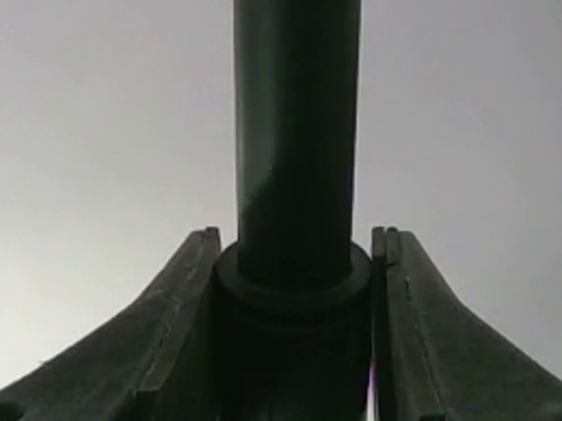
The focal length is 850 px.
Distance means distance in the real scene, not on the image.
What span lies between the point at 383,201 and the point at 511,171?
4.34 inches

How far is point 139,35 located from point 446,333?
24.74 inches

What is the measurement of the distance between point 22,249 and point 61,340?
0.306 ft

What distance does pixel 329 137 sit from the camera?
4.37 inches

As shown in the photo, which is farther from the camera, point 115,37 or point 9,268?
point 9,268

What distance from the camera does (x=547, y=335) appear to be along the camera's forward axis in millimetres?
749

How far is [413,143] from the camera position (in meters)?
0.698

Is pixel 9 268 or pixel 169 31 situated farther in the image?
pixel 9 268

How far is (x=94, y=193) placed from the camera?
0.744 m

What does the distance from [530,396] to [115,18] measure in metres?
0.652

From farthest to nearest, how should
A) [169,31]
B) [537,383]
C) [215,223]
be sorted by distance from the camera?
[215,223]
[169,31]
[537,383]

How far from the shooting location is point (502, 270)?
0.732 meters

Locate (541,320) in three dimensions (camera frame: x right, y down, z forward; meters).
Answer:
(0.231, 0.097, 0.745)

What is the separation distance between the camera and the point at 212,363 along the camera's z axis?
0.113 m

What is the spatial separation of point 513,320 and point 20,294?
1.447ft

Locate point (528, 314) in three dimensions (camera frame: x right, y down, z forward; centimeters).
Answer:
(21.9, 9.1, 74.3)

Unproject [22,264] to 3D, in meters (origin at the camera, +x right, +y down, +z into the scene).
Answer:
(-0.228, 0.046, 0.777)

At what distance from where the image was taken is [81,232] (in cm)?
76.0

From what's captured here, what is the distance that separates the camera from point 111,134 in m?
0.723

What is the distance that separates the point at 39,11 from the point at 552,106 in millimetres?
423

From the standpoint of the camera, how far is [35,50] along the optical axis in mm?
704

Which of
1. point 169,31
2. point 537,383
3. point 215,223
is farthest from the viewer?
point 215,223
